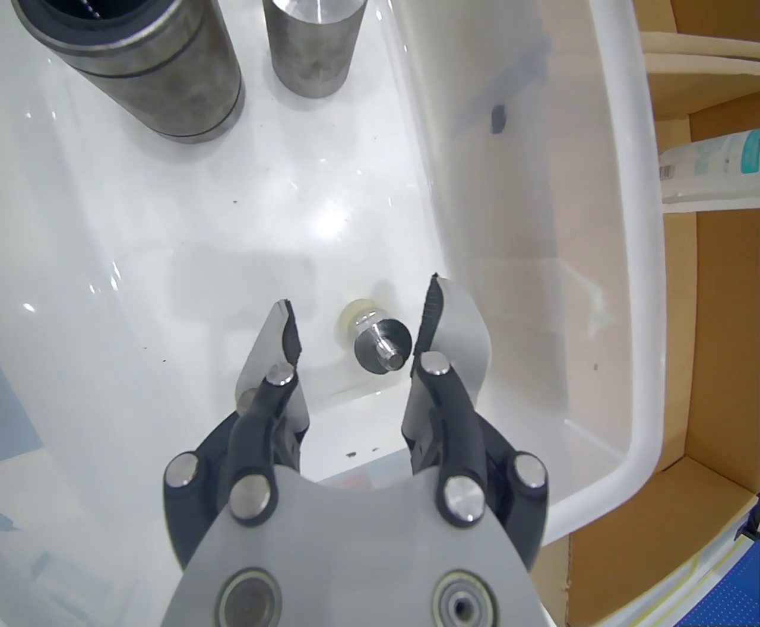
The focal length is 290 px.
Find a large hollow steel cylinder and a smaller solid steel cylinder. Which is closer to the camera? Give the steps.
Large hollow steel cylinder: pixel (148, 66), depth ≈ 7.8 cm
Smaller solid steel cylinder: pixel (314, 41), depth ≈ 9.9 cm
Comparison: 7.8 < 9.9
Closer: large hollow steel cylinder
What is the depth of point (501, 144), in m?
0.103
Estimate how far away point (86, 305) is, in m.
0.131
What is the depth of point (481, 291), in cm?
14.6
